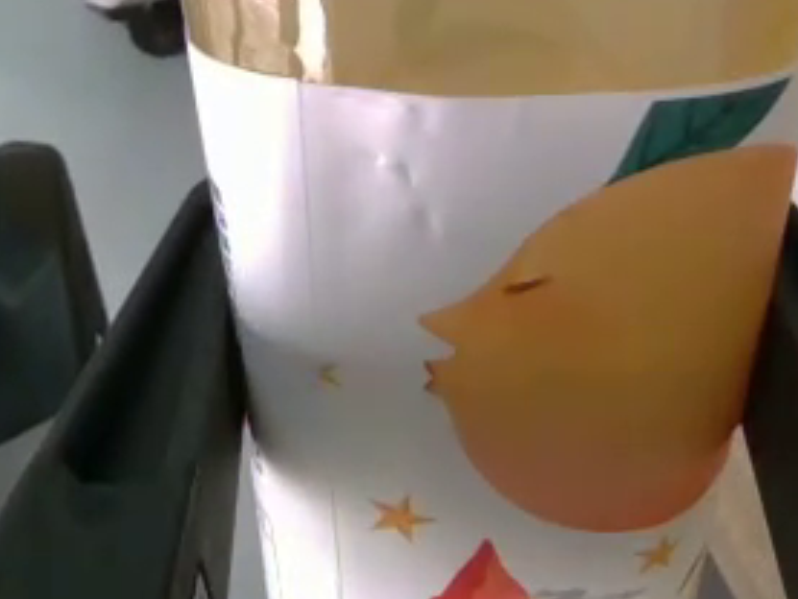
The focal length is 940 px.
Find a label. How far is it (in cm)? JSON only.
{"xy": [502, 254], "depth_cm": 7.8}
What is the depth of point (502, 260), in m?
0.078
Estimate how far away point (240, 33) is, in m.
0.077
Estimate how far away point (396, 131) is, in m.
0.073
